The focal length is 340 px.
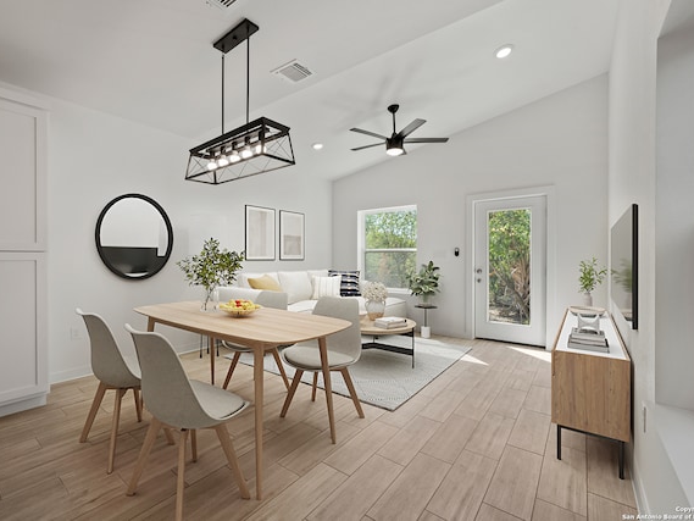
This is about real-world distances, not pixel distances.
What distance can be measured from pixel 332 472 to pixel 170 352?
3.75ft

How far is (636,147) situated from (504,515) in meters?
2.05

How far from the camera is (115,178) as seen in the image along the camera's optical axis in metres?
3.48

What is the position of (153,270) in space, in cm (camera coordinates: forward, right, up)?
(380, -223, -11)

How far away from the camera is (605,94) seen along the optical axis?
4.08 meters

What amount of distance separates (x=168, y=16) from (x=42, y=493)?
9.47 feet

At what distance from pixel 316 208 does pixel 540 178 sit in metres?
3.54

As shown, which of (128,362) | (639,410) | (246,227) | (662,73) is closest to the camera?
(662,73)

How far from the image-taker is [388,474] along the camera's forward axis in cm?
189

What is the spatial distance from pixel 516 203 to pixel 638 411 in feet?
11.1

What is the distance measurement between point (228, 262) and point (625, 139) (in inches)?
117

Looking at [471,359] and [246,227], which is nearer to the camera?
[471,359]

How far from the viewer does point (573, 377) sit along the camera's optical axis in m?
2.04

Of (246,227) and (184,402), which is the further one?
(246,227)

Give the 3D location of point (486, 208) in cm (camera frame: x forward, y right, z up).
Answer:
(488, 197, 75)

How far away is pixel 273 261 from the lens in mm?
5436

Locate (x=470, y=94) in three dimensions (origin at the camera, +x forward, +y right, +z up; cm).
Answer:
(406, 146, 197)

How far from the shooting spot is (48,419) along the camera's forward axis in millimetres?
2440

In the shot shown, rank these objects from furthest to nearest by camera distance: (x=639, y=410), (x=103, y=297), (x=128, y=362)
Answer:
(x=103, y=297), (x=128, y=362), (x=639, y=410)

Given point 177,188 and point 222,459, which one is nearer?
point 222,459

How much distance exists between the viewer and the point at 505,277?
4750 millimetres

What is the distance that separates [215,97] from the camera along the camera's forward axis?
10.6ft

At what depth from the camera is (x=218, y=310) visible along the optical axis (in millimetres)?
2611
